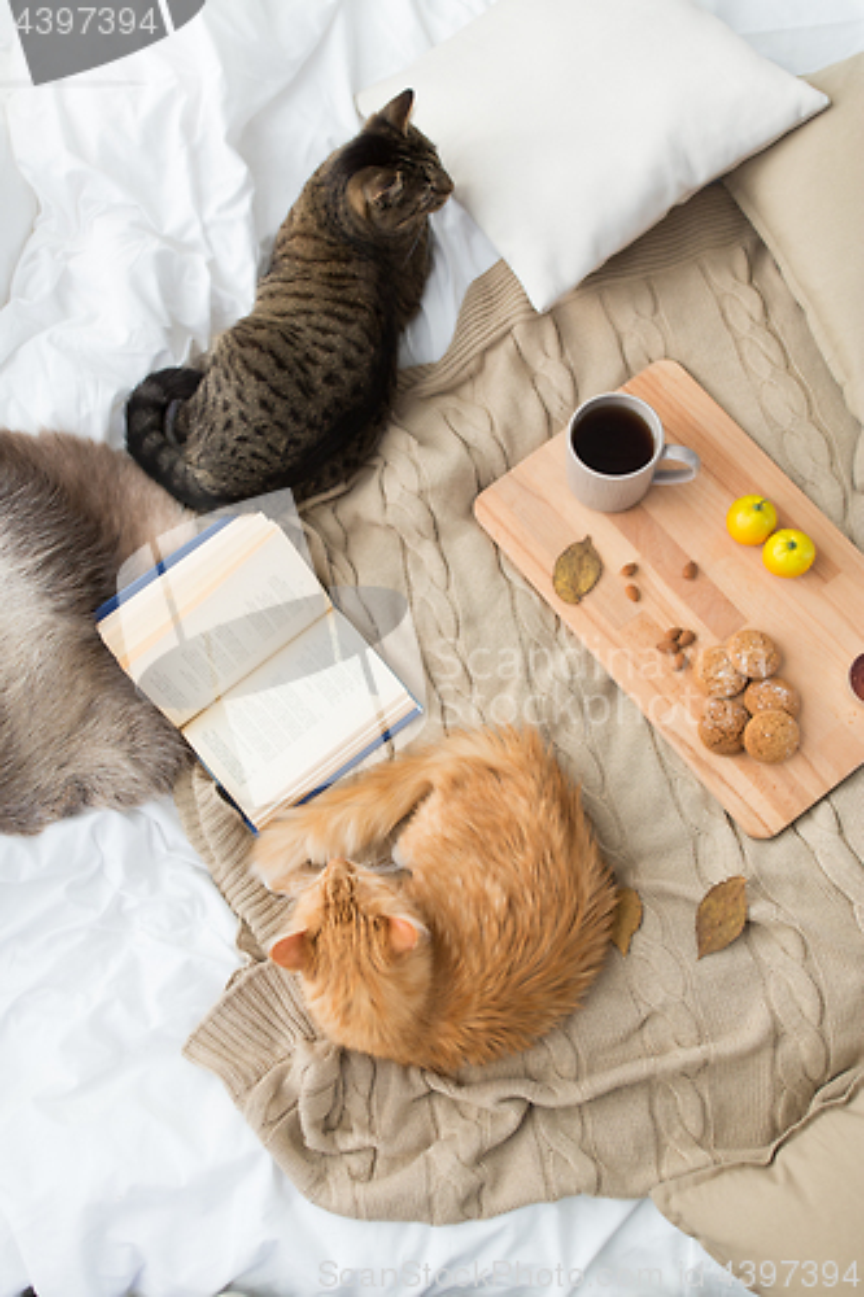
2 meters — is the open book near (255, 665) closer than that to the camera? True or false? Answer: true
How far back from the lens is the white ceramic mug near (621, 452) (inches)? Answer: 30.7 inches
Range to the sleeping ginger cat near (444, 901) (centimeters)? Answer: 78.1 centimeters
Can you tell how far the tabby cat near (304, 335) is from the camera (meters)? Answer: 0.891 meters
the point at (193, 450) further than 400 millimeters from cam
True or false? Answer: true
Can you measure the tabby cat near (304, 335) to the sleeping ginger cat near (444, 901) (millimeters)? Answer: 570 millimeters
